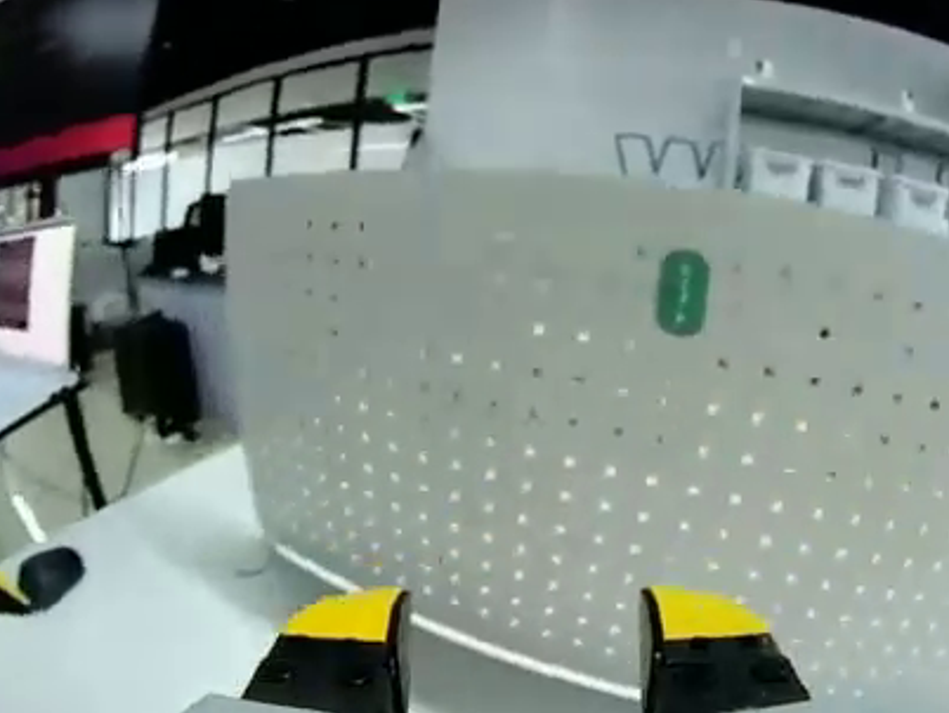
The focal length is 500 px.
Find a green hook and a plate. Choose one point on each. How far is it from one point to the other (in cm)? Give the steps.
Green hook: pixel (683, 293), depth ≈ 24.8 cm
Plate: pixel (704, 482), depth ≈ 26.8 cm
Gap across the image ≈ 10.7 cm
Depth gap = 26.8 - 24.8 = 2.0 cm
Straight-line distance = √(gap across the image² + depth gap²) = √(10.7² + 2.0²) = 10.9 cm
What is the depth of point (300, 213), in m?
0.334
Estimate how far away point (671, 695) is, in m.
0.065
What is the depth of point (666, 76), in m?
2.332
